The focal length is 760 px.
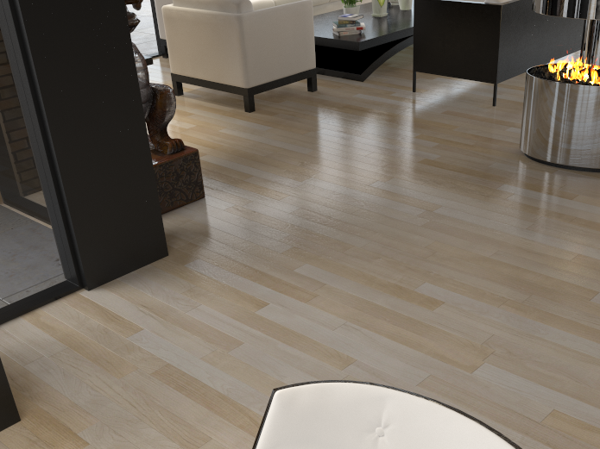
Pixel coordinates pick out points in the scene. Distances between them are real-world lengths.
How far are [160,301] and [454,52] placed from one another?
3712 mm

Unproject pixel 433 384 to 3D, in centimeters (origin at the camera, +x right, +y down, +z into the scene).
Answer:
(51, 61, 286)

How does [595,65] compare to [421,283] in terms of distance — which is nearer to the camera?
[421,283]

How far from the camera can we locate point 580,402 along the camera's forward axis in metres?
2.69

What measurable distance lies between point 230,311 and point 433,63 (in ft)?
12.2

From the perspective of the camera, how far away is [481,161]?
16.6ft

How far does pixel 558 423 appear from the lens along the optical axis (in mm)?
2597

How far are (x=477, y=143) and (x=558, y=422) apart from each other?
10.1 ft

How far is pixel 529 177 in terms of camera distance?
4.76 metres

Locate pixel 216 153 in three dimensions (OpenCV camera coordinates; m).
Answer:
(-0.59, -0.49, 5.52)

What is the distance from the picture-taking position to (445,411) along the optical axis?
1.66 metres

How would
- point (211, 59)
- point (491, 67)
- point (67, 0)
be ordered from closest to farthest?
point (67, 0)
point (491, 67)
point (211, 59)

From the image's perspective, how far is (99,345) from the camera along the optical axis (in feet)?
10.7

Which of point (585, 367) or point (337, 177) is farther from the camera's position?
point (337, 177)

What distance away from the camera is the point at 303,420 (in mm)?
1769

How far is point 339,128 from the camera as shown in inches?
231

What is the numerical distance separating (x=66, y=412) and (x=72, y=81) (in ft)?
4.76

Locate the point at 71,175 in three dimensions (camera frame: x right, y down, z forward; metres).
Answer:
(-1.03, -0.21, 3.54)

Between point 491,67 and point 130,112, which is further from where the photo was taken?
point 491,67

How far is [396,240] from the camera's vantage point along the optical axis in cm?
404

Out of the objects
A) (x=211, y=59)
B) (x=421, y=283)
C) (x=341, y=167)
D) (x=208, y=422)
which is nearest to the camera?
(x=208, y=422)

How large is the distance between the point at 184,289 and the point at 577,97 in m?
2.63

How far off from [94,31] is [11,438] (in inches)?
69.7
